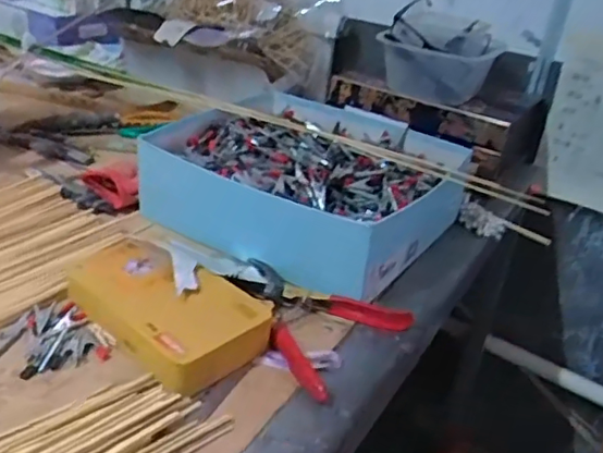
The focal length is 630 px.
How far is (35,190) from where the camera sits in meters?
0.747

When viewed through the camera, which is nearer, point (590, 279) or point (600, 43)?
point (600, 43)

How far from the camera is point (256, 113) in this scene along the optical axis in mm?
806

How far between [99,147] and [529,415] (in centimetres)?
91.7

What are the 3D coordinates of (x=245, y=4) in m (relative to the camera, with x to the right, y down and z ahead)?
(-0.093, -0.367, 1.047)

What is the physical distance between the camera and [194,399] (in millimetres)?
509

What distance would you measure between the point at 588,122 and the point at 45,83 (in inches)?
35.38

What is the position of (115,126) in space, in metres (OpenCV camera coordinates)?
(-0.286, -0.154, 0.974)

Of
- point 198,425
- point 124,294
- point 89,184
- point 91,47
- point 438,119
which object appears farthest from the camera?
point 91,47

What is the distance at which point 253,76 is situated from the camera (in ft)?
3.428

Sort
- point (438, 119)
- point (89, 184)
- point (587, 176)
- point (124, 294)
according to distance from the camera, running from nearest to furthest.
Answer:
point (124, 294), point (89, 184), point (438, 119), point (587, 176)

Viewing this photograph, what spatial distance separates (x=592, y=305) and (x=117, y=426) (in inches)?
34.86

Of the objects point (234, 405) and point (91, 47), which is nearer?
point (234, 405)

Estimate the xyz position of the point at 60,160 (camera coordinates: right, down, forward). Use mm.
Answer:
(-325, -89, 852)

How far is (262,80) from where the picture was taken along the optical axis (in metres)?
1.044

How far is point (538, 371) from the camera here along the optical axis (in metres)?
1.150

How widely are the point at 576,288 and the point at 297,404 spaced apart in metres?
0.745

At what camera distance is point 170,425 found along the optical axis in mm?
472

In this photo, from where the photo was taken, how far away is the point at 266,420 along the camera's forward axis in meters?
0.503

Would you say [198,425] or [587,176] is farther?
[587,176]

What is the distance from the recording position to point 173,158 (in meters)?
0.673

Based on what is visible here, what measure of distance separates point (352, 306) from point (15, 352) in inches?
11.88

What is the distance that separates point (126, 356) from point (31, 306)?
11.3cm
